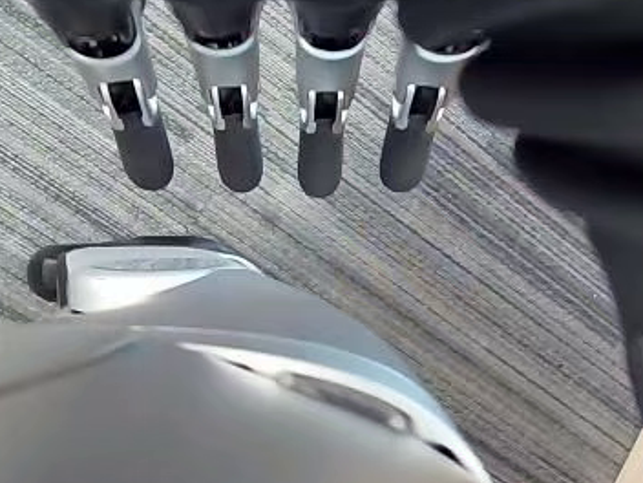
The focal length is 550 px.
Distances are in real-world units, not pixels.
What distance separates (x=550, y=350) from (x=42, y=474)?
690mm

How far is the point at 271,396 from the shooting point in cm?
8.4

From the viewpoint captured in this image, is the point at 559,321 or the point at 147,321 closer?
the point at 147,321

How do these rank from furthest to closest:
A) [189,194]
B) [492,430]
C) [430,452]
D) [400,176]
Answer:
[492,430]
[189,194]
[400,176]
[430,452]

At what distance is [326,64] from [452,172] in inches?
21.25

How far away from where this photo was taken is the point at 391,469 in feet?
0.262

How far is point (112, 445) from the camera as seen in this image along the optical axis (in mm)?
67

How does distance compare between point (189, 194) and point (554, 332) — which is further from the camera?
point (554, 332)

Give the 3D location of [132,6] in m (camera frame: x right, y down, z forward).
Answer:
(-0.033, -0.041, 0.099)

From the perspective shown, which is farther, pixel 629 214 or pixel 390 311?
pixel 390 311

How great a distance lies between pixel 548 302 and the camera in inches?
26.58

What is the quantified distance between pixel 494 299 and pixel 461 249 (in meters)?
0.071

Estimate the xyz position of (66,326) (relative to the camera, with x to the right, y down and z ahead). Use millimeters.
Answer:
(-44, 15, 93)

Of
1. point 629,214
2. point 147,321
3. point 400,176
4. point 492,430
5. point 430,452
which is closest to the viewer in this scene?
point 629,214

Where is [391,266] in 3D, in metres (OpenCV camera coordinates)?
(0.079, 0.028, 0.622)

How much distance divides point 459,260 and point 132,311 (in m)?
0.544

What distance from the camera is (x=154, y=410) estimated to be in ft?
0.243

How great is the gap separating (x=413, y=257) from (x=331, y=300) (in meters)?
0.109

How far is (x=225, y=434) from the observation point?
0.073 meters

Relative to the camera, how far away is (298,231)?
596 millimetres

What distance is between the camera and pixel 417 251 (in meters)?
0.632

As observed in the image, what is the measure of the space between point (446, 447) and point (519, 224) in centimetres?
61.8

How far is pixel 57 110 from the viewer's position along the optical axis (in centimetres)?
54.1
